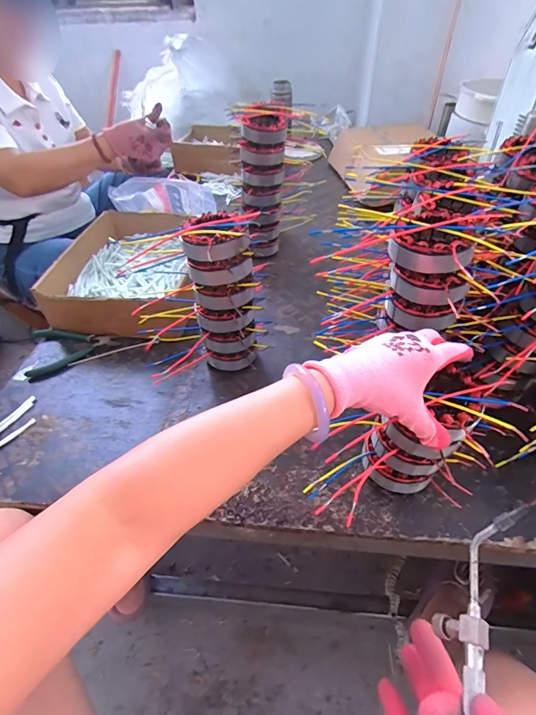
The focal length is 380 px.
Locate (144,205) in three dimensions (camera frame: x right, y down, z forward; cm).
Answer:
(-28.4, -35.0, 88.0)

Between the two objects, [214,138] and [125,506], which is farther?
[214,138]

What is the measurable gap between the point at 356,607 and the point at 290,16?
86.26 inches

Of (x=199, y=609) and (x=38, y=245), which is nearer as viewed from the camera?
(x=199, y=609)

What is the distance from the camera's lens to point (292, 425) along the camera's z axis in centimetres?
30.0

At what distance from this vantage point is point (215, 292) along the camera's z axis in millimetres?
517

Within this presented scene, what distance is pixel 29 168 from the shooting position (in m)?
0.810

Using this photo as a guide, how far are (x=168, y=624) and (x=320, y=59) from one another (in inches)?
87.64

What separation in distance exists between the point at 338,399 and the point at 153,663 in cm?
82.9

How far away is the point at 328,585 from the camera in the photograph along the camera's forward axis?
906mm

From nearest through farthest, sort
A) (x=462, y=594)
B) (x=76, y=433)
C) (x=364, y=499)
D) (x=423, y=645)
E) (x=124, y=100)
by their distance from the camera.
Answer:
(x=423, y=645) → (x=364, y=499) → (x=76, y=433) → (x=462, y=594) → (x=124, y=100)

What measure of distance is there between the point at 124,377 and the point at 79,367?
8.5 centimetres

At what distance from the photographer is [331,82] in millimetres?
1813

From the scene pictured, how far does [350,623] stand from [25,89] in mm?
1422

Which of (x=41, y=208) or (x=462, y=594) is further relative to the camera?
(x=41, y=208)

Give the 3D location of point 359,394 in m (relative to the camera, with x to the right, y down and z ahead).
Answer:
(0.076, 0.030, 0.319)

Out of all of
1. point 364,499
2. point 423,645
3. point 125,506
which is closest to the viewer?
point 125,506

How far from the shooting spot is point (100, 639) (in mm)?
817

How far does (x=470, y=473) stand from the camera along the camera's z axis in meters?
0.494

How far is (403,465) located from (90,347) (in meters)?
0.523

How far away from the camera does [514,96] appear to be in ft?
2.885

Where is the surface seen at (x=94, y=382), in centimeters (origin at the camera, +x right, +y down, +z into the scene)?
(-27.4, 4.0, 60.6)

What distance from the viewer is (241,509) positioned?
461 millimetres
